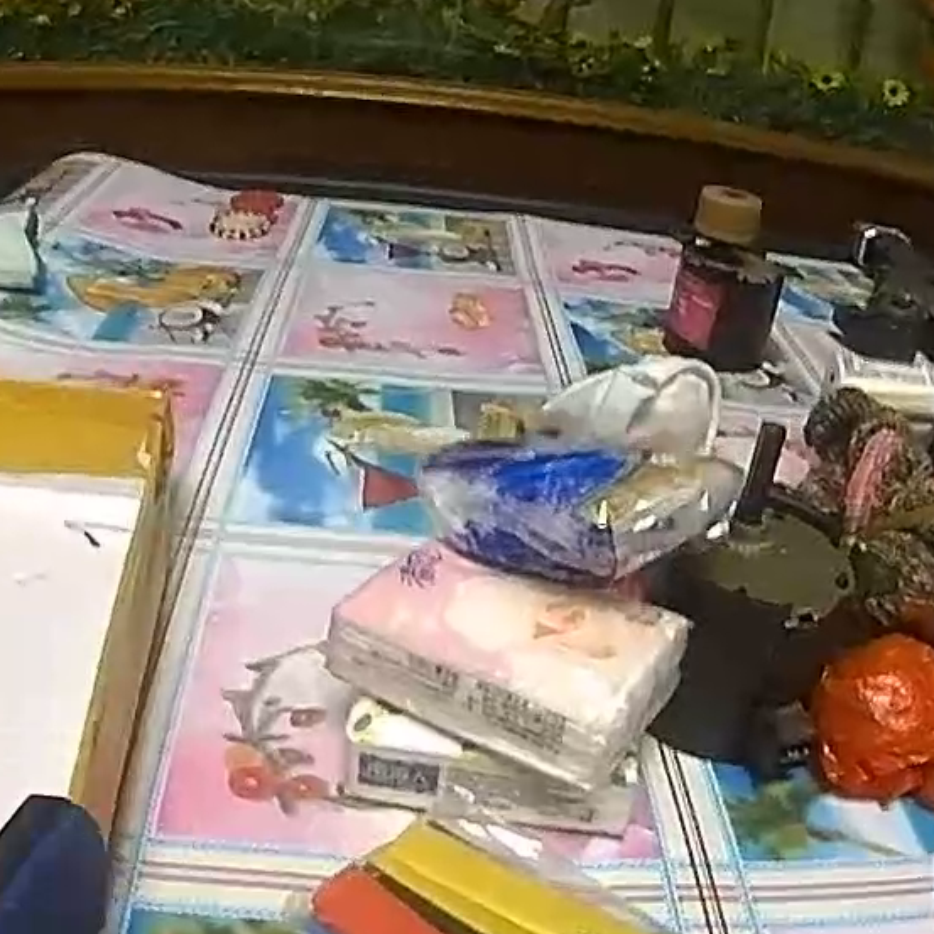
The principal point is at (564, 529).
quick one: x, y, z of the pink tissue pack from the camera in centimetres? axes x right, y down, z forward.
[0.6, 3.7, 22.7]
